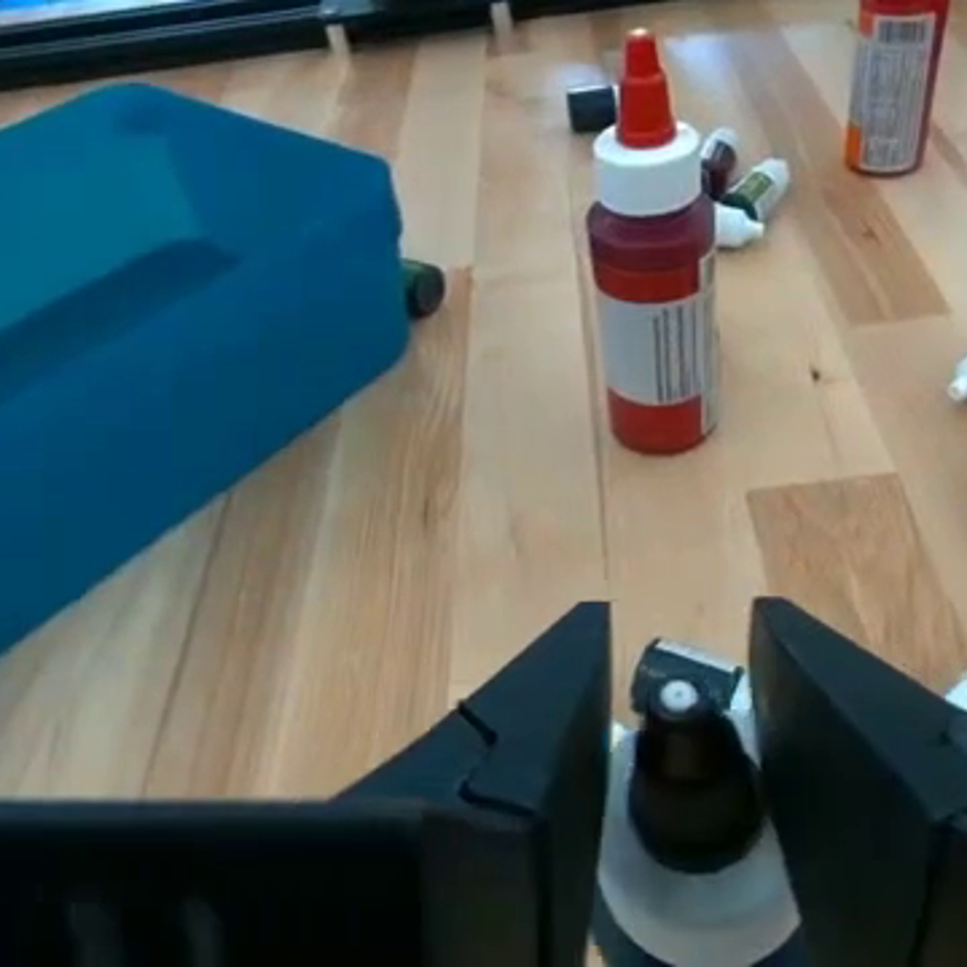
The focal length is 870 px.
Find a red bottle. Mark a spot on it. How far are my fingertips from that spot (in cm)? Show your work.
Where the fingertips would meet: at (688, 644), depth ≈ 11.0 cm
Red bottle: at (656, 269), depth ≈ 22.6 cm
Ahead = object depth - fingertip depth = 22.6 - 11.0 = 11.6 cm
Right of the fingertips ≈ 0.3 cm
Down from the fingertips ≈ -7.7 cm
Straight-line distance = sqrt(ahead^2 + right^2 + down^2) = sqrt(11.6^2 + 0.3^2 + (-7.7)^2) = 13.9 cm
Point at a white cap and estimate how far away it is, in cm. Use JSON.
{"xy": [697, 903], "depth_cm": 9.2}
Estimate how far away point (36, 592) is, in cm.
24.4
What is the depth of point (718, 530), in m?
0.252
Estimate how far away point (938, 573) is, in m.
0.234
